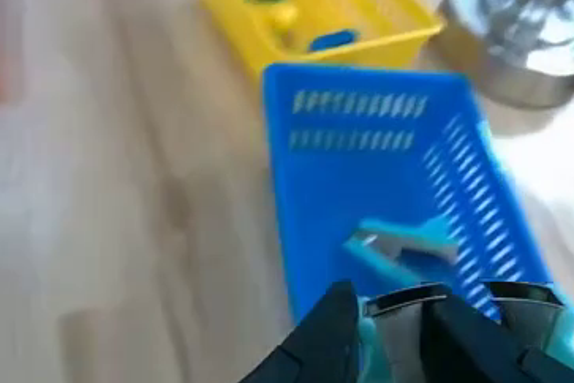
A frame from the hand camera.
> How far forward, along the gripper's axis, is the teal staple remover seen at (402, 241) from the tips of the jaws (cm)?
15.2
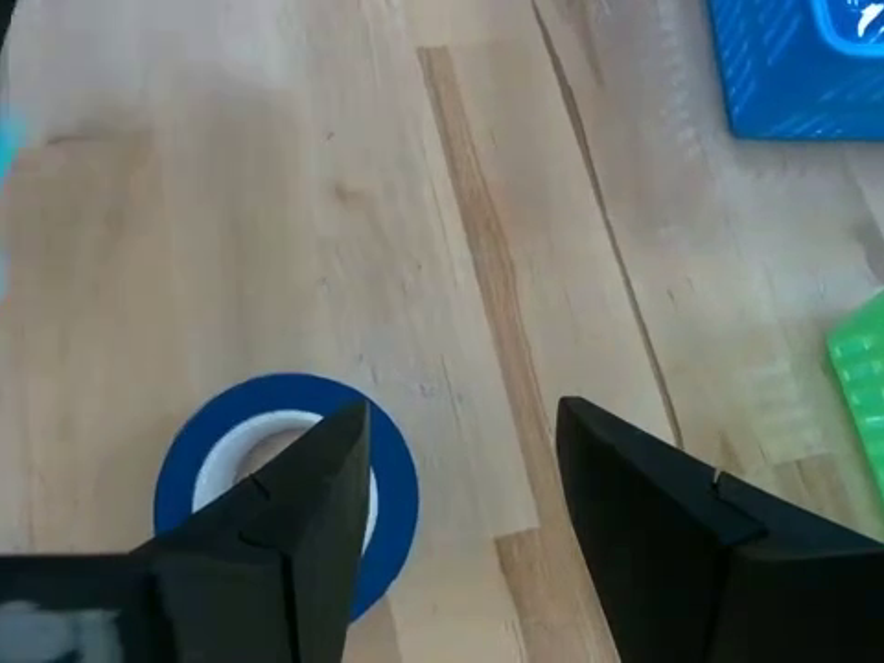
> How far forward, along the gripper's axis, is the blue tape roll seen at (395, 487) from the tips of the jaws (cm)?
2.2
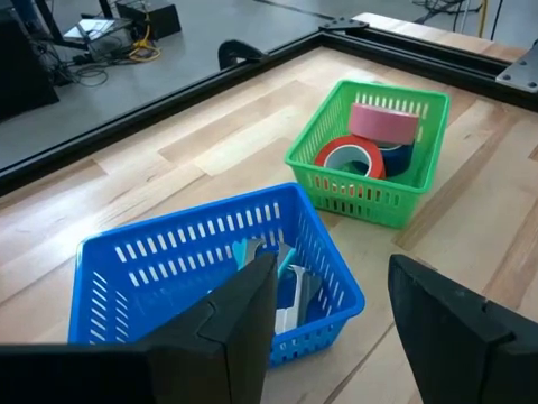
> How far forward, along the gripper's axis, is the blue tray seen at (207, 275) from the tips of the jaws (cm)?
14.5
